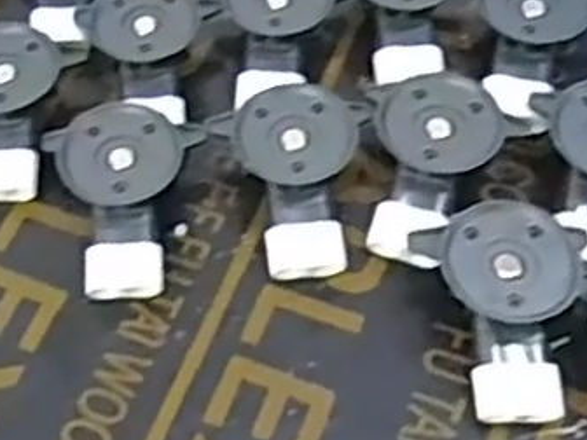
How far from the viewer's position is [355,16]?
0.459 metres

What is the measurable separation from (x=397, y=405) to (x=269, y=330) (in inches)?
1.91

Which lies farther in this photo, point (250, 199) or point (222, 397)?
point (250, 199)

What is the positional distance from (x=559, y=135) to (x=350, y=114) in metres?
0.072

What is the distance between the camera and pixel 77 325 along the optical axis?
1.219 ft

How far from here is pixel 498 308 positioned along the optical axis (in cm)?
35.1

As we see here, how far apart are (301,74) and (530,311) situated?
13.0 centimetres

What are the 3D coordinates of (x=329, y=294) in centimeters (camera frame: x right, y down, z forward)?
(1.2, 2.5, 38.0)

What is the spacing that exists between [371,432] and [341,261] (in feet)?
0.194

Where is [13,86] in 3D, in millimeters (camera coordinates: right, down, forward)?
(-105, -50, 399)

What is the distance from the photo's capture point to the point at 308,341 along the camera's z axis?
37.0cm

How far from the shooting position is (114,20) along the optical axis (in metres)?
0.415

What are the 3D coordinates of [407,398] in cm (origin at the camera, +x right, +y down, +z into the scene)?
(3.6, 5.7, 35.9)

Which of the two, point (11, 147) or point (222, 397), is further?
point (11, 147)

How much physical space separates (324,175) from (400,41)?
0.262 ft

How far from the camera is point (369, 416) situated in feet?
1.164

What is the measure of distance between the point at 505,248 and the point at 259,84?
0.379 feet

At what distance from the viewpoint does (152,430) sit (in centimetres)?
35.0

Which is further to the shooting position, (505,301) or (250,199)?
(250,199)

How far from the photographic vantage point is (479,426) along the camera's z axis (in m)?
0.353

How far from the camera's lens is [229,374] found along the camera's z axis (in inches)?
14.23
